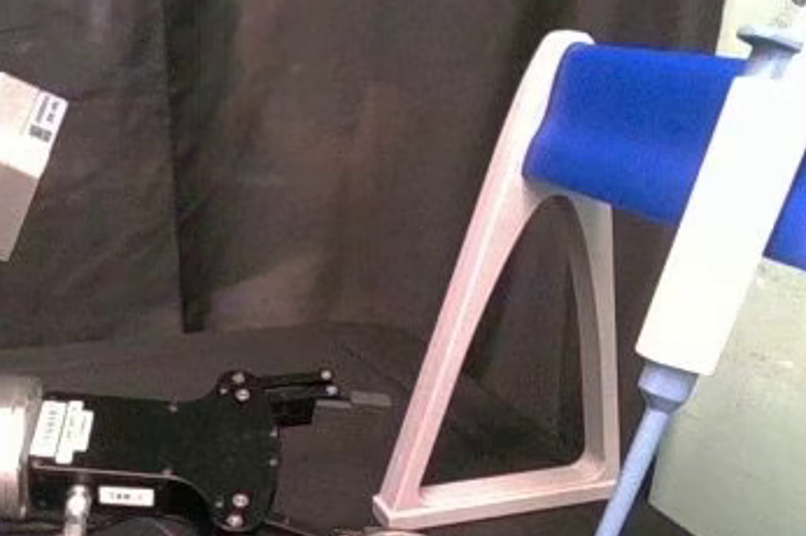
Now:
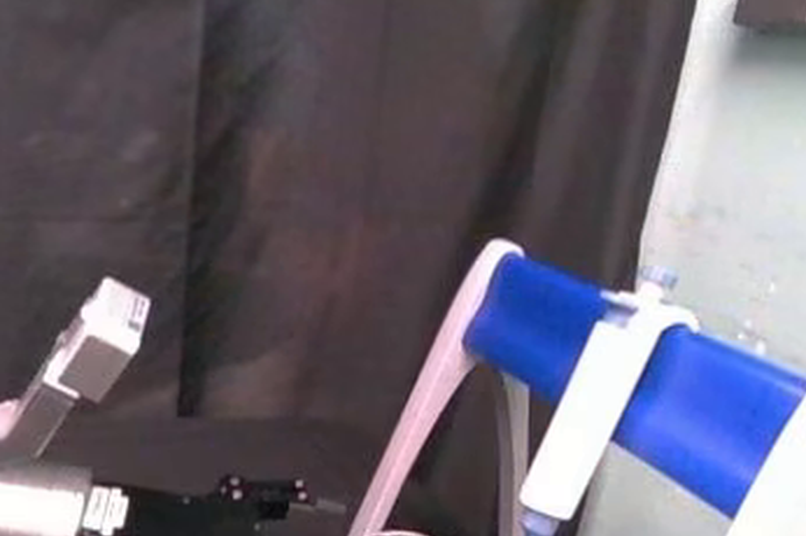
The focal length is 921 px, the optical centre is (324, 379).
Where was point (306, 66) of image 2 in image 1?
out of view
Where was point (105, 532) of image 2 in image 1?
[63, 459]
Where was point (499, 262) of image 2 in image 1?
[562, 56]
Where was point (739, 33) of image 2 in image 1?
out of view
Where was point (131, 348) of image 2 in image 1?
[36, 165]
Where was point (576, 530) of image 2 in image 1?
hidden
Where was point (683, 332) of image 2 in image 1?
out of view
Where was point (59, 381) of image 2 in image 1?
out of view
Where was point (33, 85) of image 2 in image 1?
out of view
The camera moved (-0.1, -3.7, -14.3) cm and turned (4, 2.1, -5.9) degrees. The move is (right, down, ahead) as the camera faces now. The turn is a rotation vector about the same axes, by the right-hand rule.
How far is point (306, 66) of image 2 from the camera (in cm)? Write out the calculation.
Same point in image 1: out of view, so can't triangulate
Depth ≈ 87.7 cm
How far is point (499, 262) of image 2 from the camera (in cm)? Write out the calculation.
Same point in image 1: (562, 56)
Lens distortion: small
With the camera's turn undone = (562, 56) rotated by (-4, -2.1, 5.9) degrees = (549, 153)
Parallax in y = 153 - 262 = -109 px
Pixels from centre = 153 - 379 = -226 px
Depth = (focal length · move down - pixels from centre · move ahead) / parallax = (921 · (-3.7) - (-226) · (-14.3)) / (-109) = (-3407.7 - 3231.8) / (-109) = -6639.5 / (-109) = 60.9 cm
